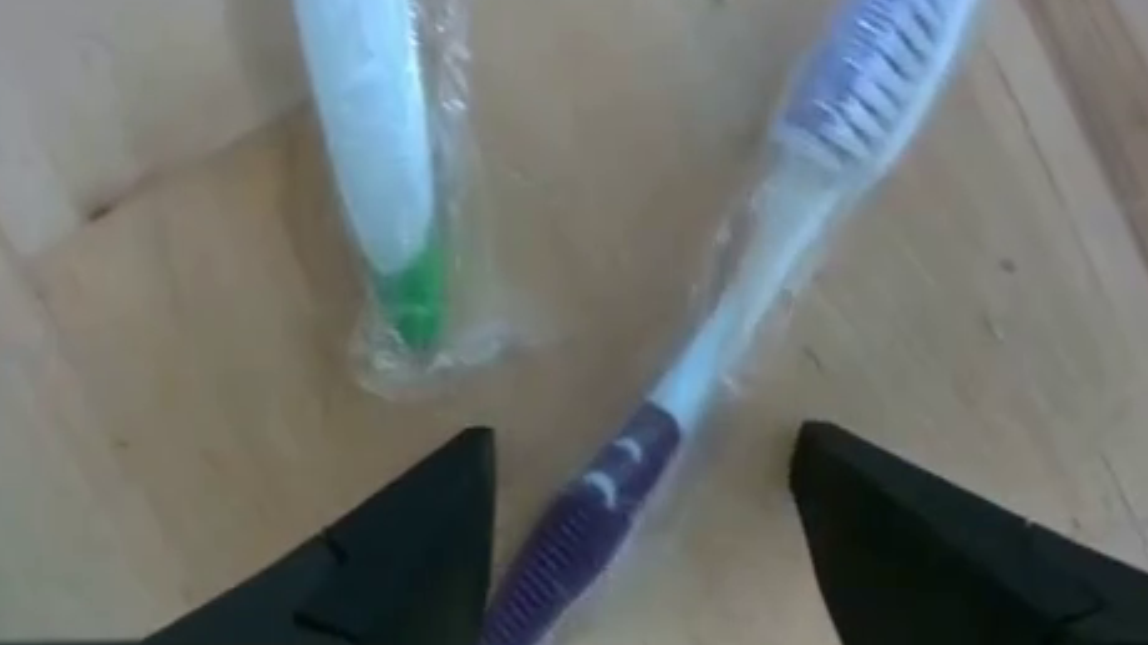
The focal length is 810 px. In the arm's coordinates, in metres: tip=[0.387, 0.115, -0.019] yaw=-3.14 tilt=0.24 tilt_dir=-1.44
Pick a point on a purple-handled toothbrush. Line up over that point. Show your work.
Purple-handled toothbrush: at (743, 339)
Going straight down, the gripper lands at: (667, 468)
Error right in the picture ≈ 0.007 m
Error up in the picture ≈ 0.019 m
Picture right, in the arm's axes = (cos(yaw), sin(yaw)) = (cos(-3.14), sin(-3.14)) = (-1.000, -0.002)
Picture up, in the arm's axes = (-sin(yaw), cos(yaw)) = (0.002, -1.000)
Move = error right * picture right + error up * picture up = 0.007 * (-1.000, -0.002) + 0.019 * (0.002, -1.000) = (-0.007, -0.019) m
Target = tip + move = (0.387, 0.115) + (-0.007, -0.019) = (0.380, 0.096) m
Distance to move = sqrt((-0.007)^2 + (-0.019)^2) = 0.02025 m
Lined up before moving (within 0.02 m)? 0.02025 >= 0.02, so no
